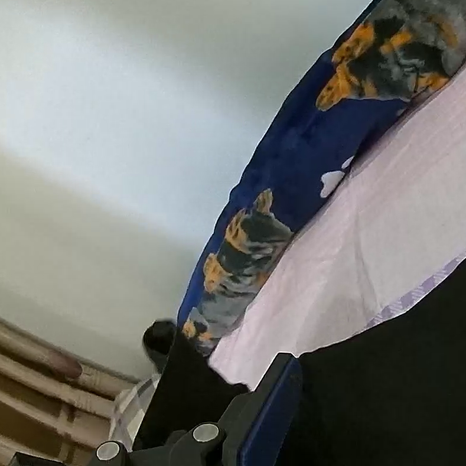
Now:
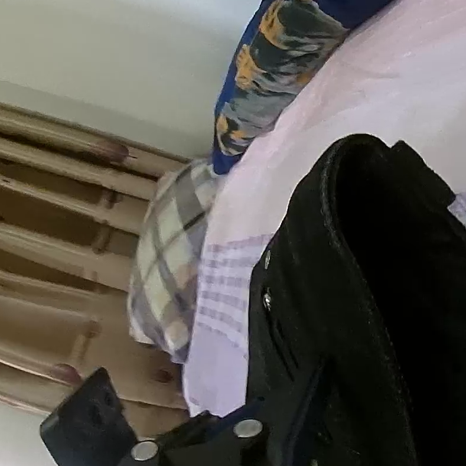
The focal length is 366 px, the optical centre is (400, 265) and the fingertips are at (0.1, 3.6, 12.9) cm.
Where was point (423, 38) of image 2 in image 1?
[364, 221]
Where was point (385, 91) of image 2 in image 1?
[341, 265]
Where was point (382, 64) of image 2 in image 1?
[332, 248]
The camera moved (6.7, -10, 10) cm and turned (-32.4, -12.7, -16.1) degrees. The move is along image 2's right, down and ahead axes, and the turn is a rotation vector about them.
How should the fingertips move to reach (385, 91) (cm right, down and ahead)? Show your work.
Match in image 1: (341, 265)
Lens distortion: noticeable, but triangulation still works here
Corrected for the turn = (341, 265) rotated by (32.4, 12.7, 16.1) degrees = (457, 28)
Parallax in x = 457 - 385 = 72 px
Pixels from centre = 457 - 400 = 57 px
Depth = (focal length * move right - pixels from centre * move ahead) / parallax = (366 * 6.7 - 57 * 10) / 72 = (2452.2 - 570) / 72 = 1882.2 / 72 = 26.1 cm
Right of the camera: about -1.1 cm
Down from the camera: about -13.5 cm
Offset = (right, down, depth) - fingertips = (-1.1, -13.5, 26.1) - (0.1, 3.6, 12.9) = (-1.2, -17.1, 13.2) cm
Between the fingers? no
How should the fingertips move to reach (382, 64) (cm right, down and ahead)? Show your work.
Match in image 1: (332, 248)
Lens distortion: noticeable, but triangulation still works here
Corrected for the turn = (332, 248) rotated by (32.4, 12.7, 16.1) degrees = (452, 1)
Parallax in x = 452 - 382 = 70 px
Pixels from centre = 452 - 400 = 52 px
Depth = (focal length * move right - pixels from centre * move ahead) / parallax = (366 * 6.7 - 52 * 10) / 70 = (2452.2 - 520) / 70 = 1932.2 / 70 = 27.6 cm
Right of the camera: about -1.5 cm
Down from the camera: about -17.1 cm
Offset = (right, down, depth) - fingertips = (-1.5, -17.1, 27.6) - (0.1, 3.6, 12.9) = (-1.6, -20.7, 14.7) cm
Between the fingers? no
